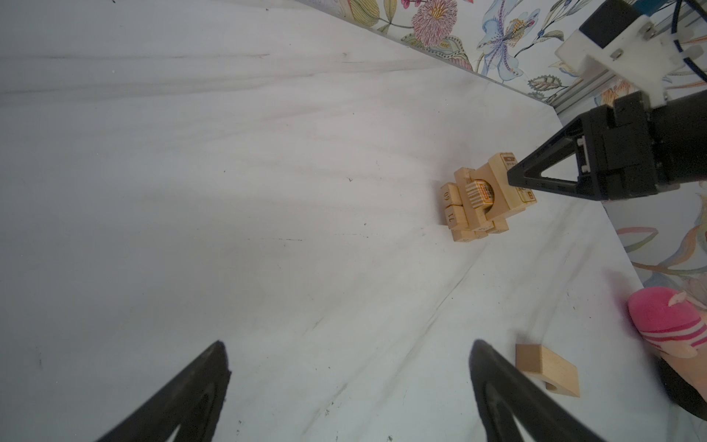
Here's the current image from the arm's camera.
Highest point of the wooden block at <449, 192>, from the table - 1.2 inches
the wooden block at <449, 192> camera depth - 12.1 inches
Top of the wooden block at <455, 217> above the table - 1.2 inches
